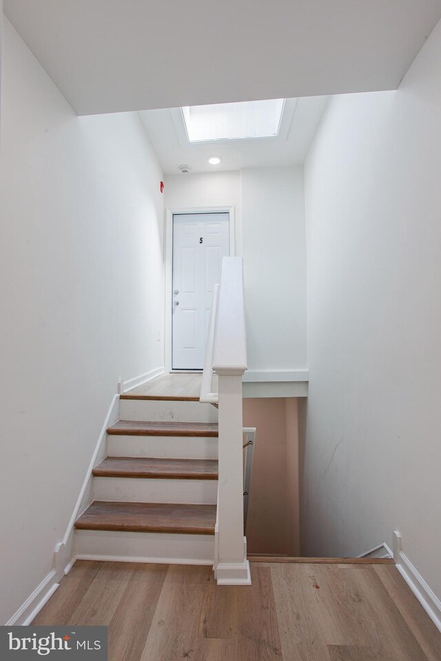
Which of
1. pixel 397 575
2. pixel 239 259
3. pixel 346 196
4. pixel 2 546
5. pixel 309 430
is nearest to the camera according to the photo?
pixel 2 546

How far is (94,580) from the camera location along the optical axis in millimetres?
1469

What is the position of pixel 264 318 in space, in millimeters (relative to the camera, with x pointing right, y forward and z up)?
(462, 3545, 127)

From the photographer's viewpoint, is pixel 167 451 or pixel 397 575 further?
pixel 167 451

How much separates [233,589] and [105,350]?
4.73 ft

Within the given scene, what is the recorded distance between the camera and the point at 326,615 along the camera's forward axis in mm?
1234

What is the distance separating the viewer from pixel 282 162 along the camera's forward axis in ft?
11.7

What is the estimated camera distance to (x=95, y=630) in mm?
1172

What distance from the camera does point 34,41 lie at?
127cm

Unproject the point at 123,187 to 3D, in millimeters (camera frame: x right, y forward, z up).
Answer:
(-724, 2510, 1069)

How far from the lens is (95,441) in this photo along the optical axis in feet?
6.45

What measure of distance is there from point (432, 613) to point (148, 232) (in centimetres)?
319

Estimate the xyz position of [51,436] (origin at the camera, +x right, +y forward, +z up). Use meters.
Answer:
(-0.74, 1.47, -0.46)

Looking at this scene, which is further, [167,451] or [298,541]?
[298,541]

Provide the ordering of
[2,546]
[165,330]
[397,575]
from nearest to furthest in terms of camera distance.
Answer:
[2,546]
[397,575]
[165,330]

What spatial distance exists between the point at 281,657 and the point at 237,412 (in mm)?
799

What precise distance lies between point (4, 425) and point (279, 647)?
1.19 metres

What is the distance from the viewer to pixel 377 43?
1290 millimetres

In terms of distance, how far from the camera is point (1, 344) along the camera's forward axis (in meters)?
1.15

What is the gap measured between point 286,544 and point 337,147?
4220 millimetres

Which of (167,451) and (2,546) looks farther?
(167,451)

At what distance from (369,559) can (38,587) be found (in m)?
1.41

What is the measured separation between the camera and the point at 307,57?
53.1 inches
